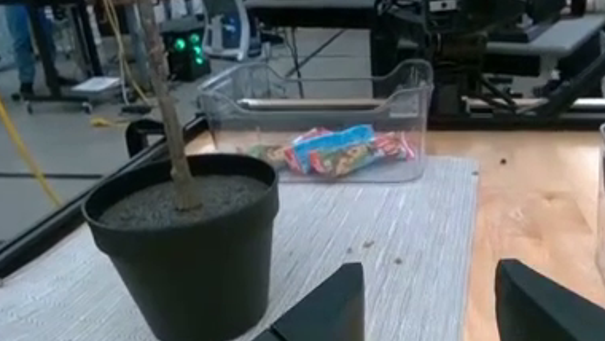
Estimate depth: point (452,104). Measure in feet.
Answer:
2.4ft
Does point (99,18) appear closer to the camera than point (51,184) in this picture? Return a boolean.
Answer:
false
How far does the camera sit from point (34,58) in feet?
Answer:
14.4ft
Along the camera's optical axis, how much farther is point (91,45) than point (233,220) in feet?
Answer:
13.0ft
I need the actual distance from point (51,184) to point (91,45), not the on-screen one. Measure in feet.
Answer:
5.5ft
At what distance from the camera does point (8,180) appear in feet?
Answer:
10.1ft
